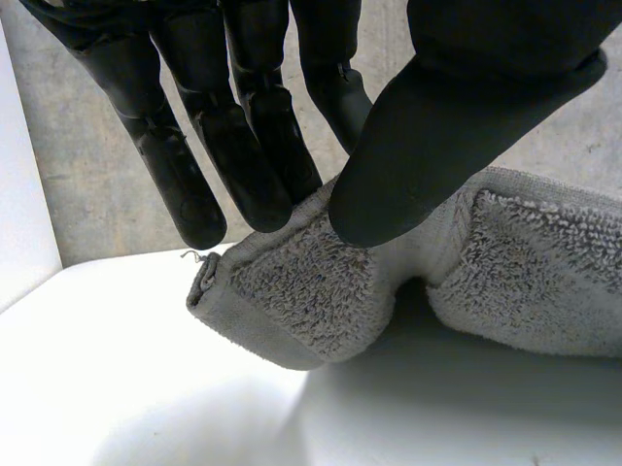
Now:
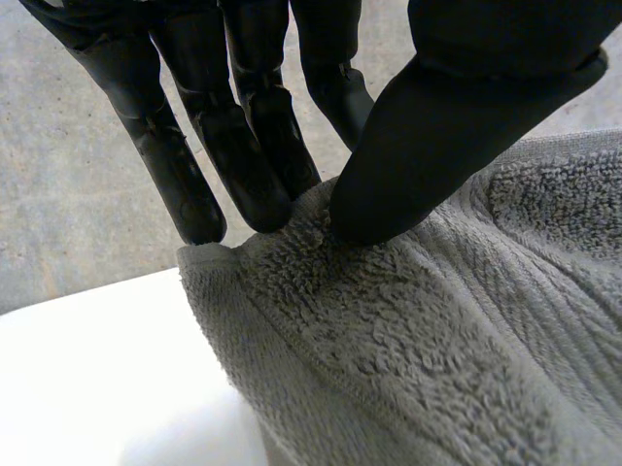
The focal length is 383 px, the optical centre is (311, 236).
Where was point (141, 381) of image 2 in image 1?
[190, 317]
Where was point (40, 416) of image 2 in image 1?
[120, 329]
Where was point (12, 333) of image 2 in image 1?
[91, 276]
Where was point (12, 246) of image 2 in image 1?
[96, 210]
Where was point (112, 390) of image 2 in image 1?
[169, 320]
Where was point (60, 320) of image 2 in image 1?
[127, 272]
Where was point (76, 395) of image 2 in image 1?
[144, 320]
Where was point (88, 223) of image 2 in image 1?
[155, 199]
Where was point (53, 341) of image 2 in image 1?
[124, 285]
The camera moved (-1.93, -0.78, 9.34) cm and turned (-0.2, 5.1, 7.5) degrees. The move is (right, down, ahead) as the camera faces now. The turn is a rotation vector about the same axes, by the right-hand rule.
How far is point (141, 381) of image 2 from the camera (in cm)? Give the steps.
Match in image 1: (190, 317)
Lens distortion: small
Corrected for the turn = (190, 317) rotated by (0.2, -5.1, -7.5) degrees = (164, 336)
Disparity in y = 336 - 381 = -45 px
Pixels from centre = 336 - 236 = 100 px
Depth = (focal length · move down - pixels from centre · move ahead) / disparity = (383 · (-0.78) - 100 · 9.34) / (-45) = (-298.74 - 934) / (-45) = -1232.74 / (-45) = 27.4 cm
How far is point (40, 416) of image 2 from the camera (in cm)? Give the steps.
Match in image 1: (120, 329)
Lens distortion: small
Corrected for the turn = (120, 329) rotated by (0.2, -5.1, -7.5) degrees = (90, 360)
Disparity in y = 360 - 416 = -56 px
Pixels from centre = 360 - 236 = 124 px
Depth = (focal length · move down - pixels from centre · move ahead) / disparity = (383 · (-0.78) - 124 · 9.34) / (-56) = (-298.74 - 1158.16) / (-56) = -1456.9 / (-56) = 26.0 cm
